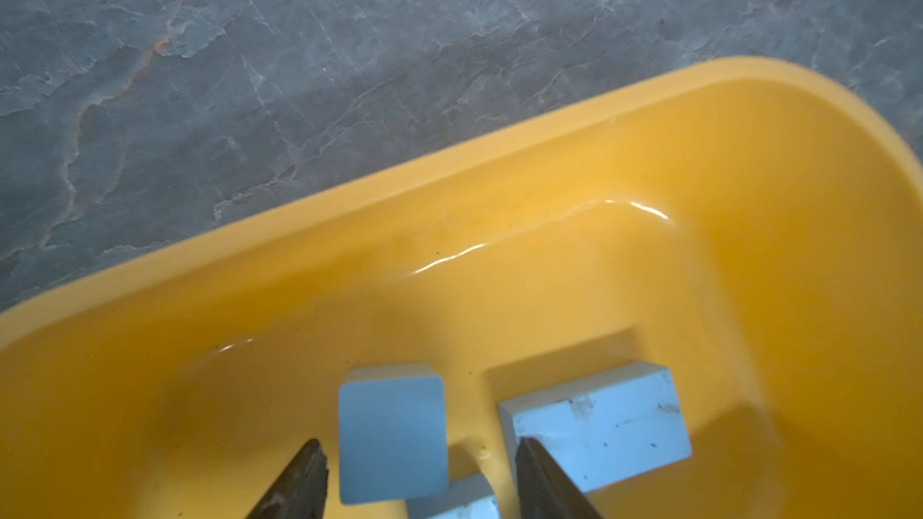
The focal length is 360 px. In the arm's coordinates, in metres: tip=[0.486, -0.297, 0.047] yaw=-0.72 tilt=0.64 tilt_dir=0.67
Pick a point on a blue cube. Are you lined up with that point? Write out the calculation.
Blue cube: at (390, 436)
Where the gripper would land if lowered vertically: (419, 441)
Offset right in the picture ~ -0.008 m
Offset up in the picture ~ 0.002 m
Picture right, in the arm's axes = (cos(yaw), sin(yaw)) = (cos(-0.72), sin(-0.72)) = (0.752, -0.659)
Picture up, in the arm's axes = (-sin(yaw), cos(yaw)) = (0.659, 0.752)
Move = offset right * picture right + offset up * picture up = -0.008 * (0.752, -0.659) + 0.002 * (0.659, 0.752) = (-0.005, 0.007) m
New position = tip + move = (0.486, -0.297) + (-0.005, 0.007) = (0.481, -0.290) m
Length of the move = sqrt((-0.005)**2 + 0.007**2) = 0.009 m
Lined up (within 0.02 m)? 0.009 < 0.02, so yes
